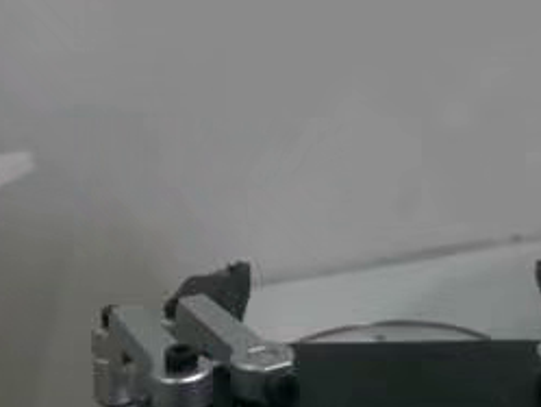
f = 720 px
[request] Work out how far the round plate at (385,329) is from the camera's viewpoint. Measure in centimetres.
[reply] 62.6
